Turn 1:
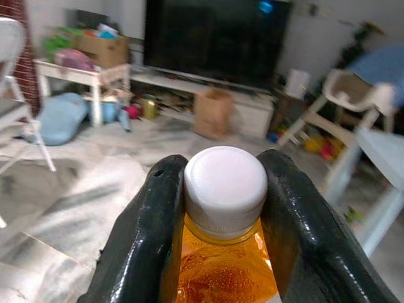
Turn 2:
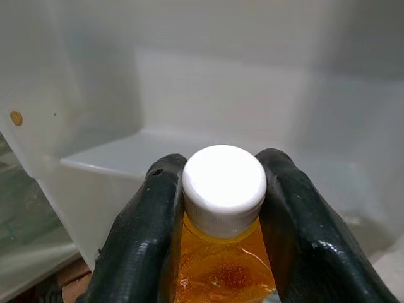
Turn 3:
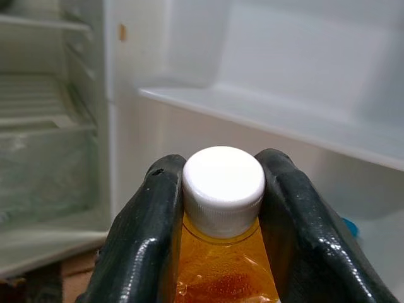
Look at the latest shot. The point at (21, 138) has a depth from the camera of 17 inches.
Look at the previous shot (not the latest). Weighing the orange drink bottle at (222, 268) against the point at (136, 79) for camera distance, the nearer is the orange drink bottle at (222, 268).
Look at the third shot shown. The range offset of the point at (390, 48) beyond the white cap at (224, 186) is 6 inches.
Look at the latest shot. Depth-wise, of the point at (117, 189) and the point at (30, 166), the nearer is the point at (117, 189).
